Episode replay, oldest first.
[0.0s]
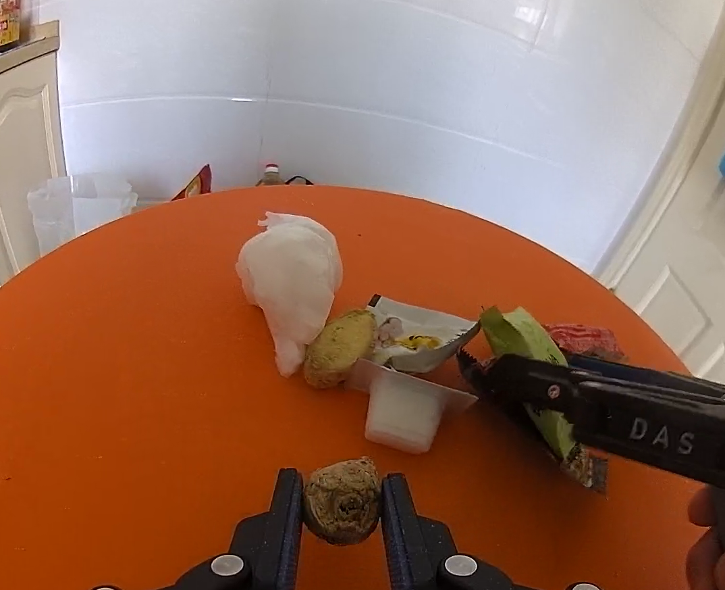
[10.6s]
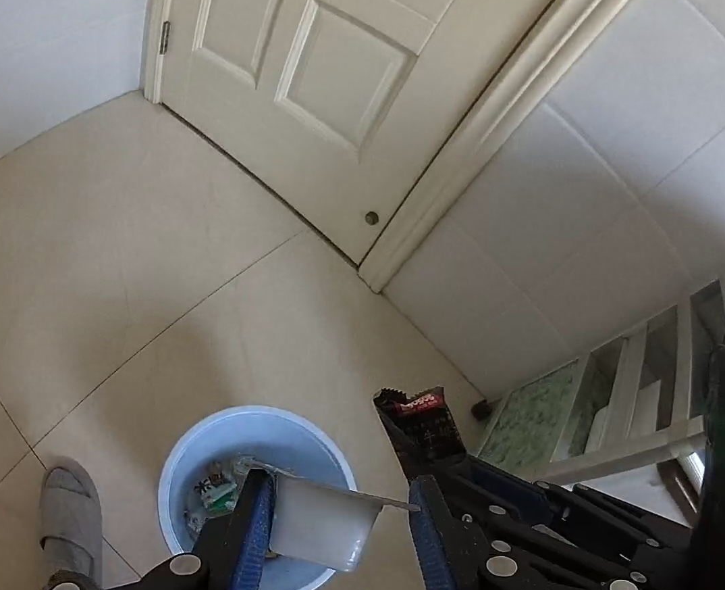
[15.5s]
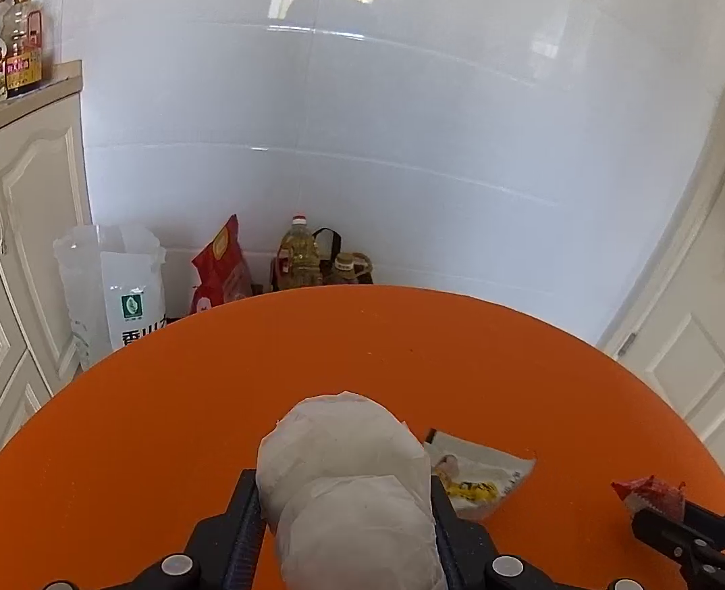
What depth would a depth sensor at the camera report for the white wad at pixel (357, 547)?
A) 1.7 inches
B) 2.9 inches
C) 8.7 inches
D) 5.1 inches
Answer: B
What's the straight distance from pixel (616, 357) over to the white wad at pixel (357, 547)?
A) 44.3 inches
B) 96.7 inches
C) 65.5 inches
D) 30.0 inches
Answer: A
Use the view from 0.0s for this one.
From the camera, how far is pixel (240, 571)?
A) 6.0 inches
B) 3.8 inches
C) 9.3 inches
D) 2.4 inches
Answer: D
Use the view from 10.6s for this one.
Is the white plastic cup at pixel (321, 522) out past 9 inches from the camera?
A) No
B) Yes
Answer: A
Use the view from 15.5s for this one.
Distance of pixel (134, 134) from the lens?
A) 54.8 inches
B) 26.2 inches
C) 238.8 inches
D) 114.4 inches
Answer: B
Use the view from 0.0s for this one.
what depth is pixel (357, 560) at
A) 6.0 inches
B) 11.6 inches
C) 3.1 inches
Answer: A
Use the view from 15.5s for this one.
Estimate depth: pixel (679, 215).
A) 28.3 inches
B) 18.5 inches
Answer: A
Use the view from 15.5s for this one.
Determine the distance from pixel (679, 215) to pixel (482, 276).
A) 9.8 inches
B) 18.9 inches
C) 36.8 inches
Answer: B
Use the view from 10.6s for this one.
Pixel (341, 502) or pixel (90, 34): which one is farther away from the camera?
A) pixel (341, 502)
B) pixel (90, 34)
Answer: B
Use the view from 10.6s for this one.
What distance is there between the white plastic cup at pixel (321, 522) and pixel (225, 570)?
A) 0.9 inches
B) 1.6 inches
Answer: B
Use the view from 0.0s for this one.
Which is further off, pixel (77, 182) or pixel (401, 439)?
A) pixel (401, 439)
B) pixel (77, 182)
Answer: B
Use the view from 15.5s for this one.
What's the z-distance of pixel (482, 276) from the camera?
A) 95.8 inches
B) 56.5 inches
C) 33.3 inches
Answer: C
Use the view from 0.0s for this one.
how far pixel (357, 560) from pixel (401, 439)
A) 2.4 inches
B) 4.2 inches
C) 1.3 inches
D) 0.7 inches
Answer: A
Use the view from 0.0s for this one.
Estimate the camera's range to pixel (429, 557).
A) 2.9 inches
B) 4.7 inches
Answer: A
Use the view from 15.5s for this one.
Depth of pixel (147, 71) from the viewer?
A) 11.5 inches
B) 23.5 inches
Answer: B
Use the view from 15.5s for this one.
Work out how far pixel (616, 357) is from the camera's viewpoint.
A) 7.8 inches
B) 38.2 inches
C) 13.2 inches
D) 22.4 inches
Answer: B
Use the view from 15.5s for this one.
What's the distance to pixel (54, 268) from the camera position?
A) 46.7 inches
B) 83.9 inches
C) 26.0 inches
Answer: C
